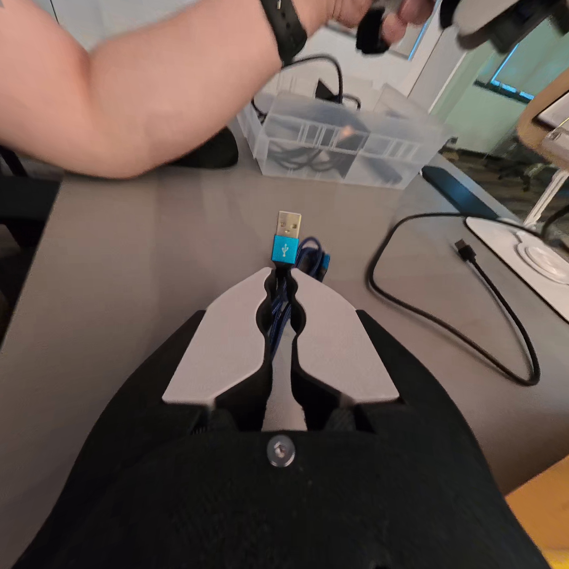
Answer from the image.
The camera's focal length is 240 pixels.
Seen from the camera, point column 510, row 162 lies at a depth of 3.848 meters.
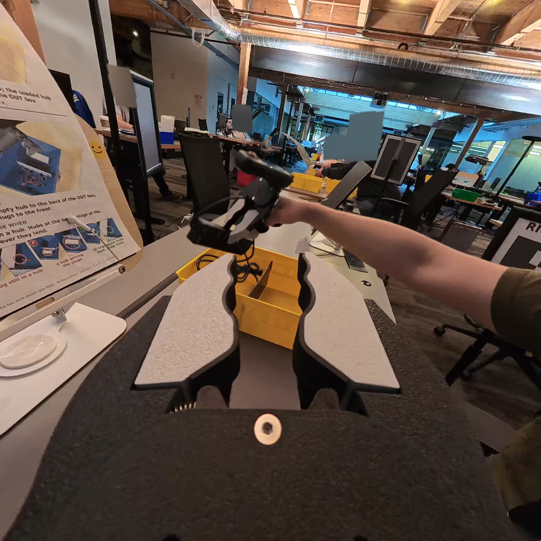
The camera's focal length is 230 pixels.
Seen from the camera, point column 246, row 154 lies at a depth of 0.380 meters.
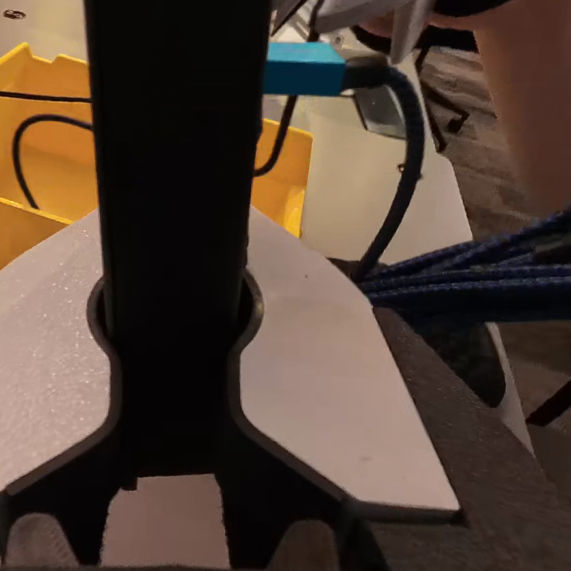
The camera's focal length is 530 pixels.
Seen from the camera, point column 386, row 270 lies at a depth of 0.144 meters.
